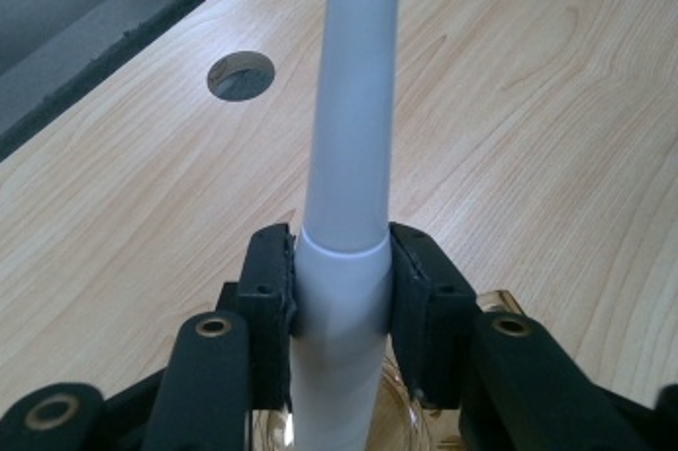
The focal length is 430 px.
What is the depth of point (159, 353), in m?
0.220
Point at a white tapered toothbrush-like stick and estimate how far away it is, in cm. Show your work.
Position in the image: (341, 255)
Endpoints: (301, 234), (389, 236)
Size in the image = √((389 - 301)² + (236 - 234)²) = 88 px
True size ≈ 1.9 cm
Distance = focal length × true size / size in the image = 430 × 1.9 / 88 = 9.3 cm
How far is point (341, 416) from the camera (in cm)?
11.7
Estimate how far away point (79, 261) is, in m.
0.249
